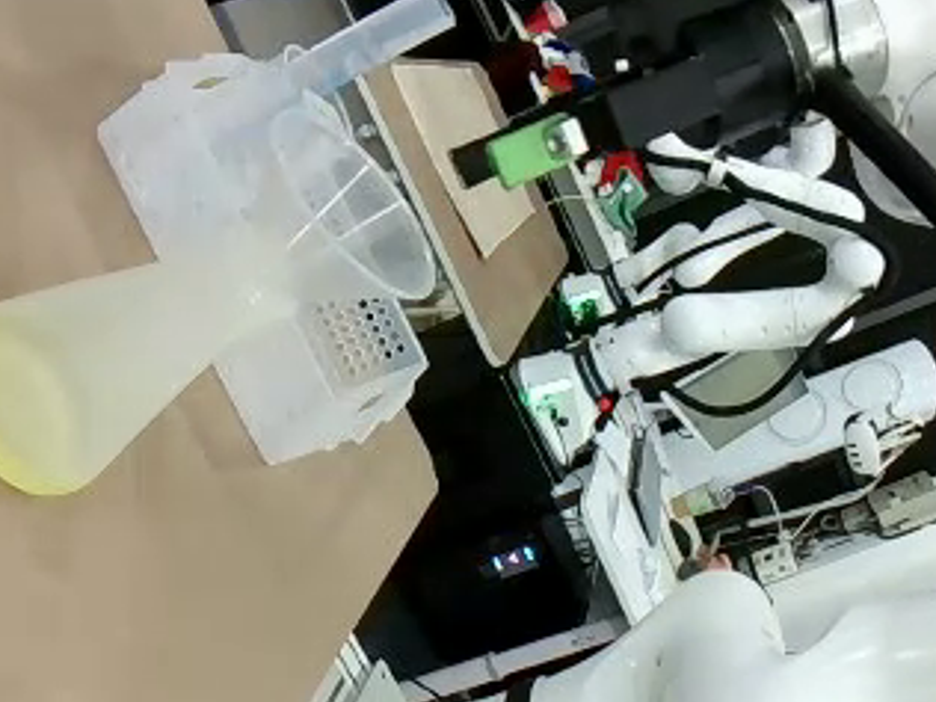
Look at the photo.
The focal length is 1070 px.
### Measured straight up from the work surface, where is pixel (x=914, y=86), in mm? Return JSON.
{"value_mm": 480}

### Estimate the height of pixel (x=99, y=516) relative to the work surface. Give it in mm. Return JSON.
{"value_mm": 0}

